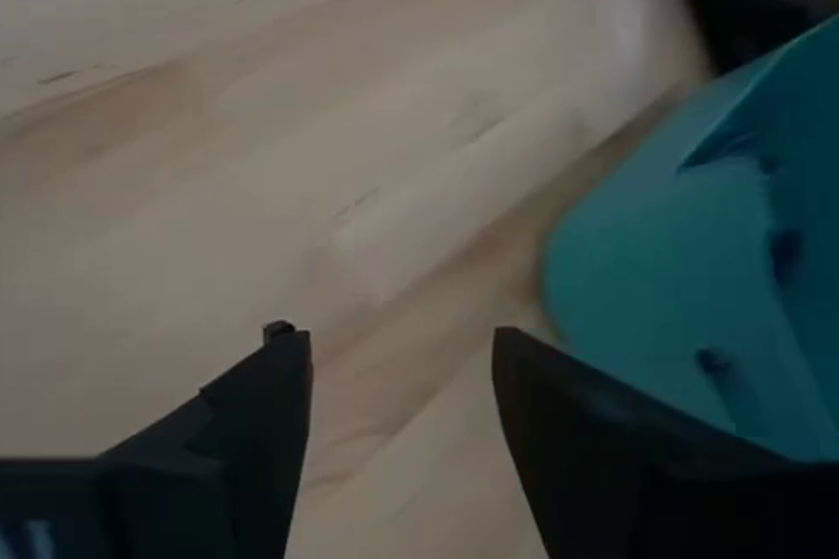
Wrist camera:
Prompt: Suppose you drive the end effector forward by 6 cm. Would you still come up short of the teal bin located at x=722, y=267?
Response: yes

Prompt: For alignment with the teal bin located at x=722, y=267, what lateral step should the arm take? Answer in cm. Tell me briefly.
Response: 12.7 cm to the right or so.

